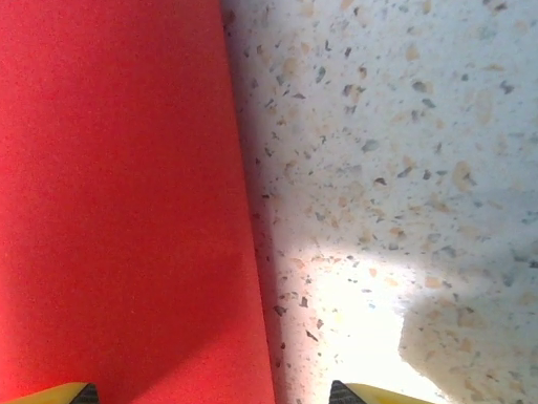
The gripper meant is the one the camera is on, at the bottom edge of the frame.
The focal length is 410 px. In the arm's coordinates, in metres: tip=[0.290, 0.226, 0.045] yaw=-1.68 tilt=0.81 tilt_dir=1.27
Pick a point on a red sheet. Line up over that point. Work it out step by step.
Red sheet: at (61, 234)
Spot straight below the gripper: (309, 339)
Offset right in the image ≈ -0.029 m
Offset up in the image ≈ 0.037 m
Image right, in the arm's axes = (cos(yaw), sin(yaw)) = (cos(-1.68), sin(-1.68)) = (-0.109, -0.994)
Image up, in the arm's axes = (-sin(yaw), cos(yaw)) = (0.994, -0.109)
Move = offset right × image right + offset up × image up = -0.029 × (-0.109, -0.994) + 0.037 × (0.994, -0.109) = (0.040, 0.025) m
Goal = tip + move = (0.290, 0.226) + (0.040, 0.025) = (0.330, 0.251) m
Length of the move = √(0.040² + 0.025²) = 0.047 m
Lined up before moving (within 0.02 m)? 0.047 ≥ 0.02, so no
